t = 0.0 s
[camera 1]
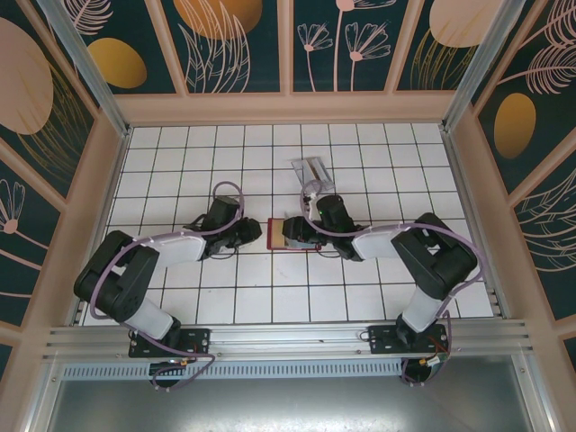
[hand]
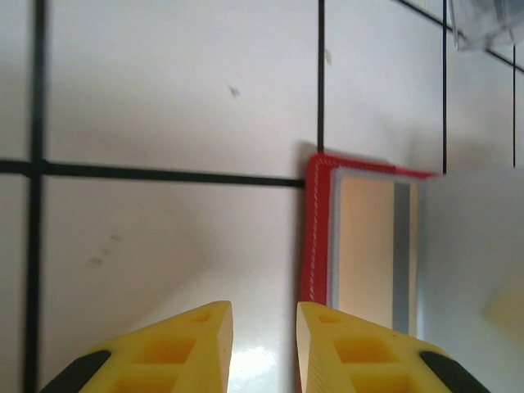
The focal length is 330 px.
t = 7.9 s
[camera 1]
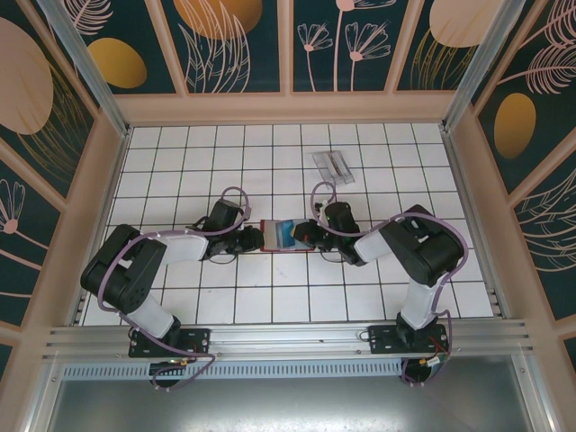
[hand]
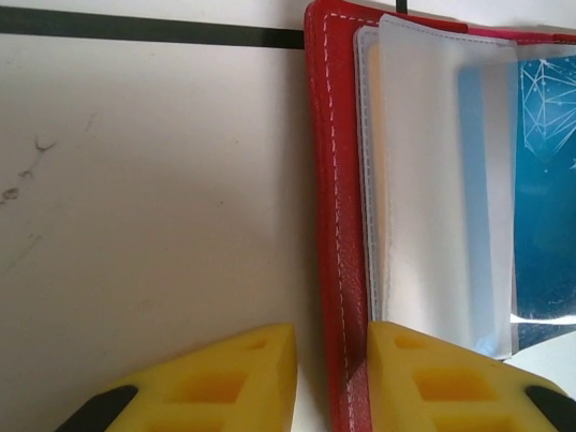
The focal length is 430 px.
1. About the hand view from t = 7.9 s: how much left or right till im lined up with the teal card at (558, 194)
right: 6.8 centimeters
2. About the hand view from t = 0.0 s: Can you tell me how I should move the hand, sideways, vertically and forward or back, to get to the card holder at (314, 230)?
right: 2.0 centimeters, then up: 0.4 centimeters, then forward: 4.0 centimeters
